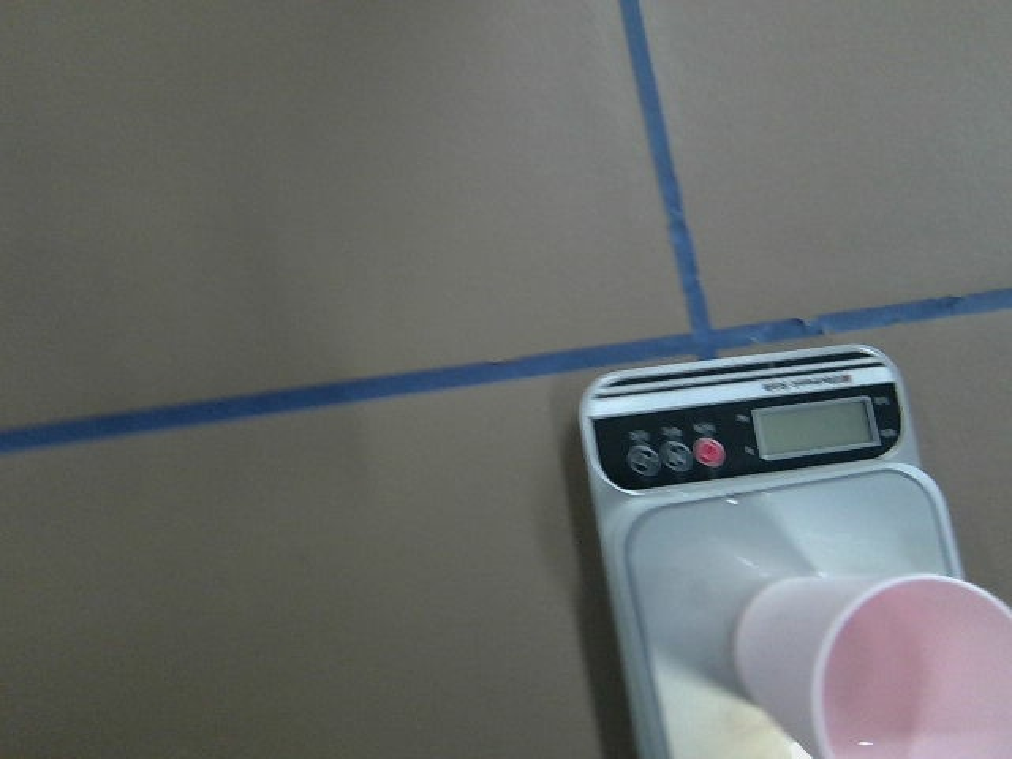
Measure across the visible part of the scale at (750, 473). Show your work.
Physical size ≈ 14.9 cm
Opposite edges: (609, 583), (950, 522)
Size in the image = √((950 - 609)² + (583 - 522)²) = 346 px
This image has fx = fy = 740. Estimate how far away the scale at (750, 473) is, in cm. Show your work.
Distance = focal length · physical size / size in the image = 740 · 14.9 / 346 = 31.9 cm
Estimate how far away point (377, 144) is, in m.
0.34
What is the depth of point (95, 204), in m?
0.33
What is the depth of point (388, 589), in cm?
32.3
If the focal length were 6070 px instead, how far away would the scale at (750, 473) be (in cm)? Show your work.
Distance = focal length · physical size / size in the image = 6070 · 14.9 / 346 = 261.4 cm
